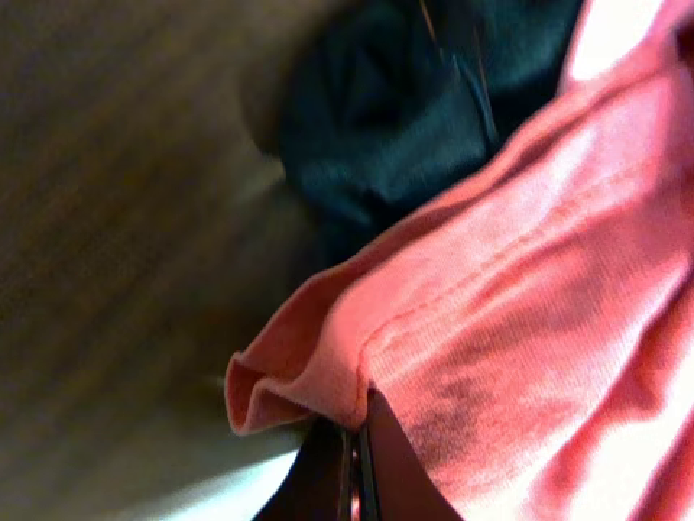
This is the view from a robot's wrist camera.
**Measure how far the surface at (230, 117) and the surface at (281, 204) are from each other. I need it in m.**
0.017 m

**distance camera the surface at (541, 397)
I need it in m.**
0.105 m

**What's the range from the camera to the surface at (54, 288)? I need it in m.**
0.074 m

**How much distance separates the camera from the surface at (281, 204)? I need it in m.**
0.085 m

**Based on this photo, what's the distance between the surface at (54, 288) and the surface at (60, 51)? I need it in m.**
0.036 m

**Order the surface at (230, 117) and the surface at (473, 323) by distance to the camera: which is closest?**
the surface at (230, 117)

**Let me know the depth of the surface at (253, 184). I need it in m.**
0.083 m

